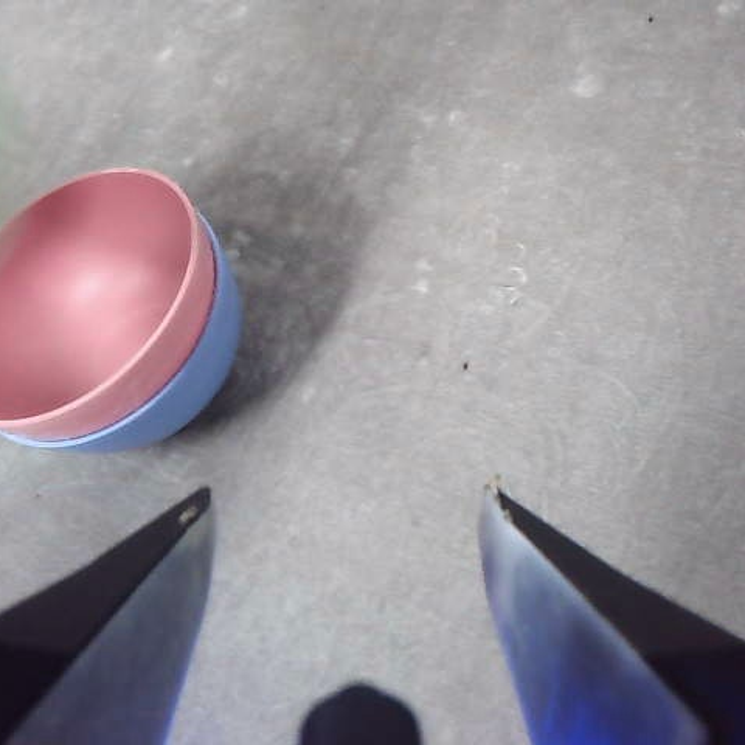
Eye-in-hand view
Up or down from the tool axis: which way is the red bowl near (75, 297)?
down
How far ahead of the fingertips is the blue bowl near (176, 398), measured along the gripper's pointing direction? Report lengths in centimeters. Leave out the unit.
17.9
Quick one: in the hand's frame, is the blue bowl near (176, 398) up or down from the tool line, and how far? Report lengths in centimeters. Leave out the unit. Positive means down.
5.5
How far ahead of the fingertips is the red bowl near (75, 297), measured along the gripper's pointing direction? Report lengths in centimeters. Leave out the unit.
28.1
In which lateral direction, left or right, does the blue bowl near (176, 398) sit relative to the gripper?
left
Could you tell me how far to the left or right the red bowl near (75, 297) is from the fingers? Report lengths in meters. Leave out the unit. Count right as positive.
-0.158
